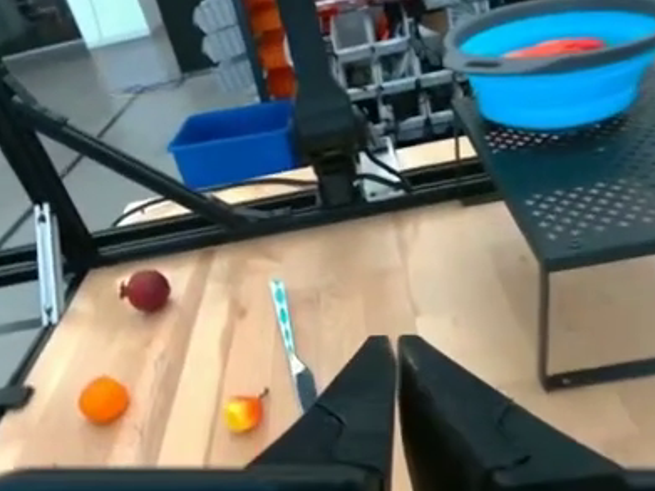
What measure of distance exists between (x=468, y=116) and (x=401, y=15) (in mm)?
1694

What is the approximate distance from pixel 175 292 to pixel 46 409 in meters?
0.187

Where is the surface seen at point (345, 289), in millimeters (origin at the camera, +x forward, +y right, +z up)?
(588, 20, -48)

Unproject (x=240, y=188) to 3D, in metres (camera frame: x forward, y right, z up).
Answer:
(0.838, -0.133, 0.087)

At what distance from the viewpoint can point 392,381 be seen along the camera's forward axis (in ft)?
0.267

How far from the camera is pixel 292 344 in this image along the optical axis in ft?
1.723

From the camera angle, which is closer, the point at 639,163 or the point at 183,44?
the point at 639,163

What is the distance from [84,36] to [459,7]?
13.188 ft

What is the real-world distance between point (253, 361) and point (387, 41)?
71.91 inches

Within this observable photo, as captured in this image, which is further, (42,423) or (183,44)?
(183,44)

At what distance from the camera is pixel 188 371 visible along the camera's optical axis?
53.2 cm

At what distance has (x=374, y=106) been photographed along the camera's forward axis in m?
2.214

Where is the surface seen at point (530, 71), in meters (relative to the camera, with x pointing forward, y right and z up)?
(0.416, 0.156, 0.134)

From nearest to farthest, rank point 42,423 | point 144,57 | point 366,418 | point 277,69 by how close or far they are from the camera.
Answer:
1. point 366,418
2. point 42,423
3. point 277,69
4. point 144,57

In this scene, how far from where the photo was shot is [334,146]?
65.7 centimetres

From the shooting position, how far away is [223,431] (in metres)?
0.460

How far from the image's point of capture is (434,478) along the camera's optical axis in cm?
7.5

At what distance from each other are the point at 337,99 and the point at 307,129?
0.050m

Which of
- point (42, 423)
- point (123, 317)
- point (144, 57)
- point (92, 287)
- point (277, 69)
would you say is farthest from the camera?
point (144, 57)

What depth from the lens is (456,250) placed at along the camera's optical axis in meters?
0.604

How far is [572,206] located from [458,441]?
367mm

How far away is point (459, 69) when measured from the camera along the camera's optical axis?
1.445 ft

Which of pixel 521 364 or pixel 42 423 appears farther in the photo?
pixel 42 423
